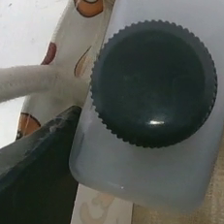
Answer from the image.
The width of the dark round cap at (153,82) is 3.4 cm.
